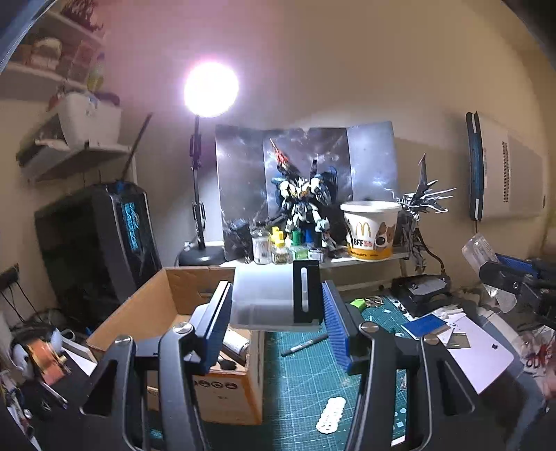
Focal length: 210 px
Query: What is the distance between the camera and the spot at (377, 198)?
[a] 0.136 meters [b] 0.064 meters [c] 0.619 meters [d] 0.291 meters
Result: c
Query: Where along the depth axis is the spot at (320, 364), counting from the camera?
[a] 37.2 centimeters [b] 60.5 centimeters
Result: a
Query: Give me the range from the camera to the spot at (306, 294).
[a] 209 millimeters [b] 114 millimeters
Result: b
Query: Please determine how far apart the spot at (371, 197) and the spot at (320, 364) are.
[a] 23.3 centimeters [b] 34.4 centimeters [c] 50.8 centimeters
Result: c
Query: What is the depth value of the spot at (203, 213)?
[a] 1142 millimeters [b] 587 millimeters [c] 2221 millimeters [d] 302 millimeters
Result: b
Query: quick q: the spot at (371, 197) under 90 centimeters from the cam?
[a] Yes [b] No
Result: a
